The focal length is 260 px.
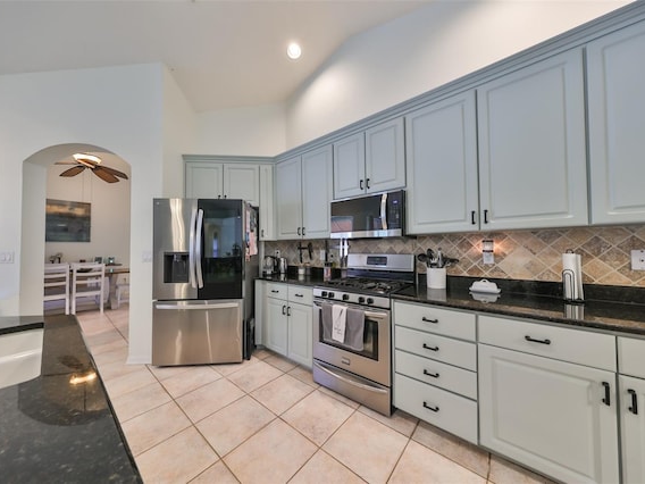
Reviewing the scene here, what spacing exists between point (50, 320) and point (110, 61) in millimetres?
2941

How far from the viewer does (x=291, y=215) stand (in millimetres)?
3179

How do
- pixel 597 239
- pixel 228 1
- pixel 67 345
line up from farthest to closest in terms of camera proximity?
pixel 228 1 > pixel 597 239 > pixel 67 345

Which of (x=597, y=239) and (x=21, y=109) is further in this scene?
(x=21, y=109)

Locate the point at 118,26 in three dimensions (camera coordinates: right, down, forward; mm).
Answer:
(-1860, -1972, 2460)

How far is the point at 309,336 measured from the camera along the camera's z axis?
8.30 feet

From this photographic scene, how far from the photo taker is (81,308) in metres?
5.02

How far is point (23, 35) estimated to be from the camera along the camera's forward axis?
97.0 inches

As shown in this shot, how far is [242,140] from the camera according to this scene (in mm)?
3809

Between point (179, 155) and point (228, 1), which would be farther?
point (179, 155)

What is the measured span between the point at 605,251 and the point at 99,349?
4.90 m

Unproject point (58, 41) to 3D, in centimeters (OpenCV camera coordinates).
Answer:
(-247, -188, 254)

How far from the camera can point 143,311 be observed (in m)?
2.84

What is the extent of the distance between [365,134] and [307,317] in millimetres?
1841

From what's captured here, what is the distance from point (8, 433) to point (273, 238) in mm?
2883

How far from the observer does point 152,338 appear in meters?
2.70

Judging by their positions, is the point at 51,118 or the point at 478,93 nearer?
the point at 478,93

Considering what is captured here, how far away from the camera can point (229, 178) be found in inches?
131

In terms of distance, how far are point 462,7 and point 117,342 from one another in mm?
5190

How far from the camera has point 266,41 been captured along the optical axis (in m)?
2.78

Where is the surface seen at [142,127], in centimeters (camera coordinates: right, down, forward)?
(-193, -123, 288)

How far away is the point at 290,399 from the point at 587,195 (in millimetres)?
2461

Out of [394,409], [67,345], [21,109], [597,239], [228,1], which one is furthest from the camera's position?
[21,109]
